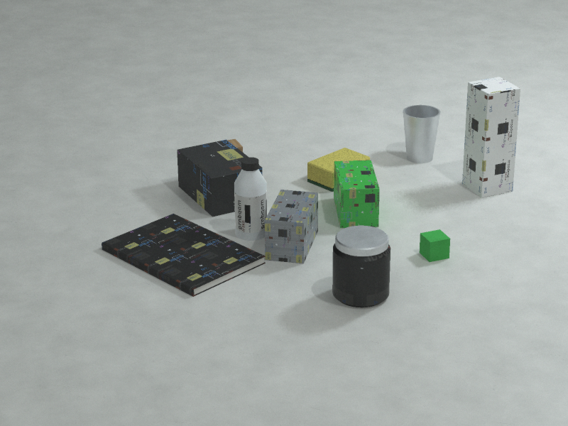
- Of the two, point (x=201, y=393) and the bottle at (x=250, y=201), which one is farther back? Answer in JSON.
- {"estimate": "bottle at (x=250, y=201)"}
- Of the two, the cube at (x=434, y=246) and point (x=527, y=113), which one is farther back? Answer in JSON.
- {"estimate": "point (x=527, y=113)"}
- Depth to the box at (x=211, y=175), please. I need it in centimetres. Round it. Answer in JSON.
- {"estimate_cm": 233}
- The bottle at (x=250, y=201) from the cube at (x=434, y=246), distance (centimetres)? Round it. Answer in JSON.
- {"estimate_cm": 32}
